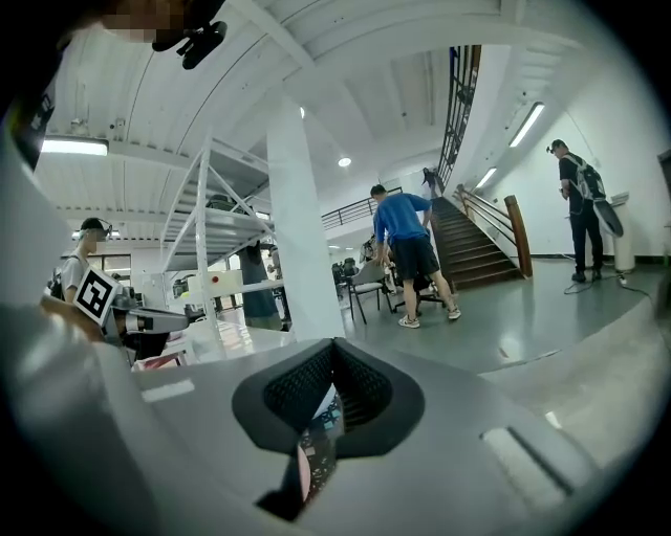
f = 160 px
how far away is the spot at column 256, row 336 from the camera in this shot
Give it in m. Round it. Tell me briefly.
Answer:
Around 1.2 m.
What's the extra depth of the spot at column 435, row 166 beyond the spot at column 470, row 178, in m? Round it. Tell me briefly.
Answer:
Around 1.6 m deeper.
Tell me the distance from the viewpoint to the spot at column 244, row 343. Give it in m. Round it. Tell me briefly.
Answer:
1.0 m, roughly.
What's the difference between how far the spot at column 398, row 147 is and how far the spot at column 442, row 159 is from the camera, in m? Round it. Answer in a sentence.
Answer:
The gap is 1.1 m.
is the spot at column 347, row 130 closer than 2 m to the camera
Answer:
No
Let me check the distance from the spot at column 442, row 159 to the spot at column 256, row 336. Give it in m. Round it. Tell me briefly.
Answer:
About 5.7 m.
Roughly how far is the spot at column 347, row 130 from the spot at column 470, row 178 in the actual scene, in m? Round it. Answer in a sentence.
Answer:
They're about 3.9 m apart.
